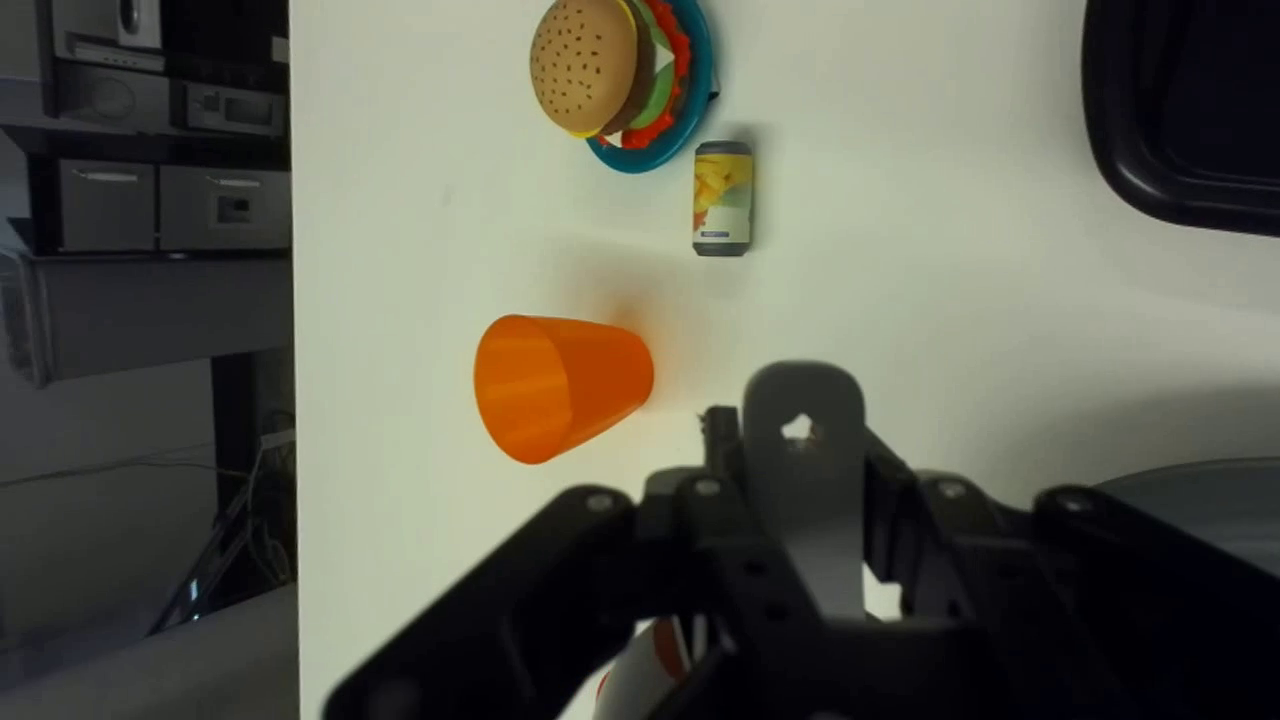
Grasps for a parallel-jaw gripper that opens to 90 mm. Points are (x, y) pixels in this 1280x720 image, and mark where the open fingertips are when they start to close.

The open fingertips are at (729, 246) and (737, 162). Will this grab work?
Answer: No

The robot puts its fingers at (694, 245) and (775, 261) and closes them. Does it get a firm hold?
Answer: Yes

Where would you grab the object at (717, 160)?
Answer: [[720, 271], [755, 127]]

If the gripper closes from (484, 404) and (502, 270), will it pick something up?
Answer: No

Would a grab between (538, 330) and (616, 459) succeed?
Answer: No

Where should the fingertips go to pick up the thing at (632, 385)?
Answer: [[543, 305], [575, 458]]

